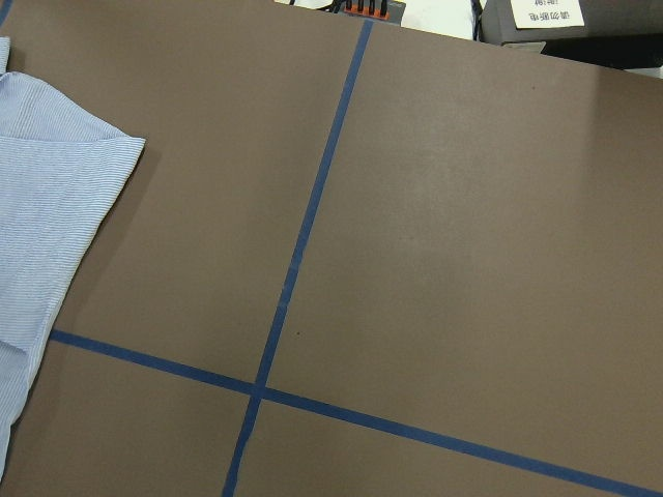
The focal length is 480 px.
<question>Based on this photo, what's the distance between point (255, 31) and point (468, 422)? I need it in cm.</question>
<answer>44.6 cm or so.</answer>
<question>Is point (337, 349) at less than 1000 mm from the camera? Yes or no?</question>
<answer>Yes</answer>
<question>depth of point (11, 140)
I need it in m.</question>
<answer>Somewhere near 0.489 m.</answer>
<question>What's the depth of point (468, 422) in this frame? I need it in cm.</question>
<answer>About 40.8 cm.</answer>
